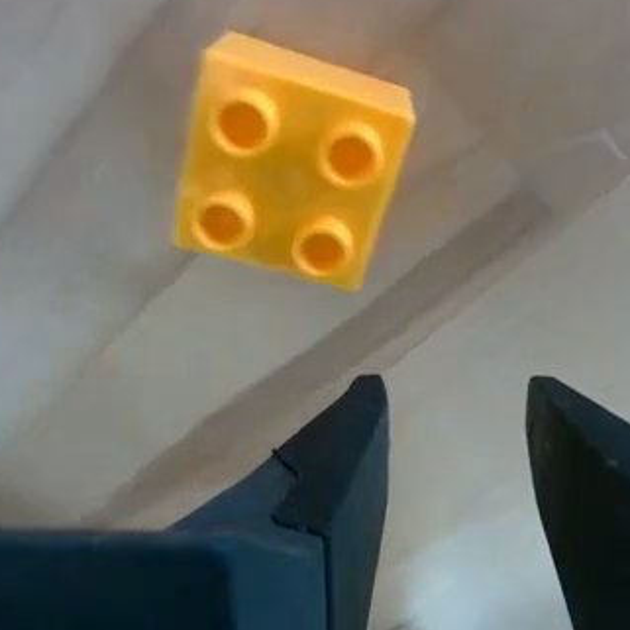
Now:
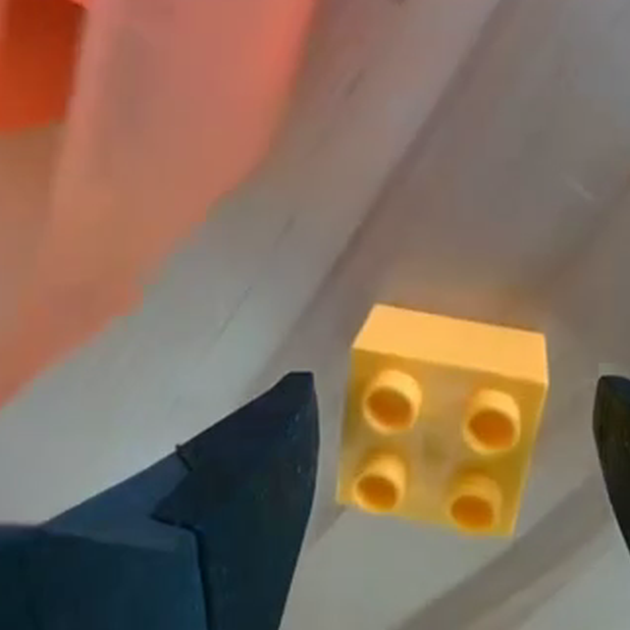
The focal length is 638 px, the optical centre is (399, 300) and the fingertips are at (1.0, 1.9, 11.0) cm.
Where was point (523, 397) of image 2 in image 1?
[387, 130]
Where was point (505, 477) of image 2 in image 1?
[361, 214]
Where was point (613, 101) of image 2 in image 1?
out of view
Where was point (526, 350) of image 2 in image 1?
[395, 92]
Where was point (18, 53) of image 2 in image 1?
out of view
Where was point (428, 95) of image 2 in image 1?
out of view
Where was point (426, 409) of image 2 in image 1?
[283, 133]
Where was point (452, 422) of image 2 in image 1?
[310, 148]
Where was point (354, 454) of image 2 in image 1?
[198, 181]
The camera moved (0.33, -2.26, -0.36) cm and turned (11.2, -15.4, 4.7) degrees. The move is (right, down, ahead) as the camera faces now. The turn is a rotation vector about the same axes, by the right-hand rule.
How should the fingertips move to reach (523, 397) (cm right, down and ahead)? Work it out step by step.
Match in image 1: (387, 130)
Lens distortion: small
Corrected for the turn = (387, 130) rotated by (-11.2, 15.4, -4.7) degrees = (551, 251)
Shift in y = 251 − 397 = -146 px
Pixels from centre = 251 − 300 = -49 px
Depth = (focal length × move down − pixels from centre × move ahead) ÷ shift = (638 × (-2.26) − (-49) × (-0.36)) ÷ (-146) = (-1441.88 − 17.64) ÷ (-146) = -1459.52 ÷ (-146) = 10.0 cm
Right of the camera = (x − centre x) × depth ÷ focal length = (523 − 399) × 10.0 ÷ 638 = 1.9 cm
Down from the camera = (y − centre y) × depth ÷ focal length = (397 − 300) × 10.0 ÷ 638 = 1.5 cm
Offset = (right, down, depth) − fingertips = (1.9, 1.5, 10.0) − (1.0, 1.9, 11.0) = (0.9, -0.4, -1.0) cm
Would closing now pinch that exact spot? yes
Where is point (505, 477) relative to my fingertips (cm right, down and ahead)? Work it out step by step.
Match in image 1: (361, 214)
Lens distortion: small
Corrected for the turn = (361, 214) rotated by (-11.2, 15.4, -4.7) degrees = (533, 336)
Shift in y = 336 − 477 = -141 px
Pixels from centre = 336 − 300 = 36 px
Depth = (focal length × move down − pixels from centre × move ahead) ÷ shift = (638 × (-2.26) − 36 × (-0.36)) ÷ (-141) = (-1441.88 − (-12.96)) ÷ (-141) = -1428.92 ÷ (-141) = 10.1 cm
Right of the camera = (x − centre x) × depth ÷ focal length = (505 − 399) × 10.1 ÷ 638 = 1.7 cm
Down from the camera = (y − centre y) × depth ÷ focal length = (477 − 300) × 10.1 ÷ 638 = 2.8 cm
Offset = (right, down, depth) − fingertips = (1.7, 2.8, 10.1) − (1.0, 1.9, 11.0) = (0.7, 0.9, -0.9) cm
Would closing now pinch that exact spot? yes
